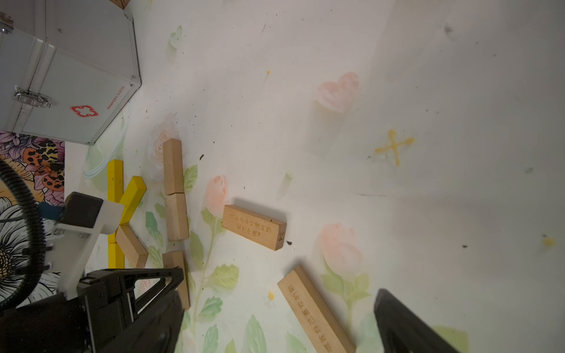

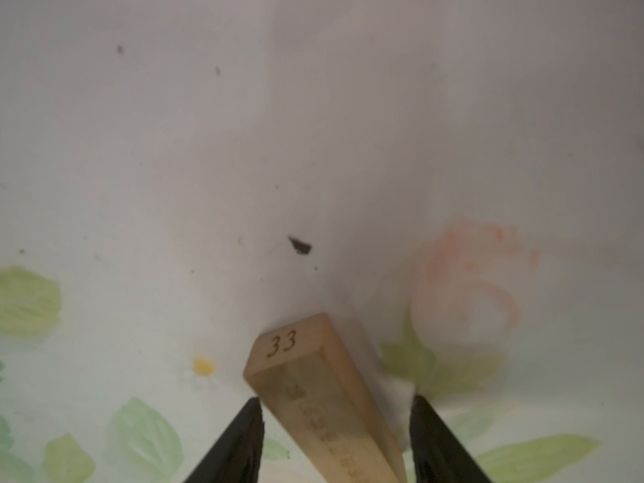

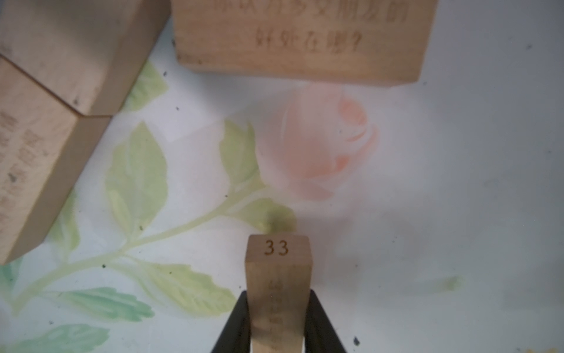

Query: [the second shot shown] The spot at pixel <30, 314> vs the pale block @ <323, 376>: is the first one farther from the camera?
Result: yes
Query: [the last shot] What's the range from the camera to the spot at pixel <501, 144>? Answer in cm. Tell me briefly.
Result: 8.4 cm.
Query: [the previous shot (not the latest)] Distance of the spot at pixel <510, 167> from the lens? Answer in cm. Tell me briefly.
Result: It's roughly 5.9 cm from the lens.
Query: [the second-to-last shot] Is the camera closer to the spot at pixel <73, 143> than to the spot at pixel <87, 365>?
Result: yes
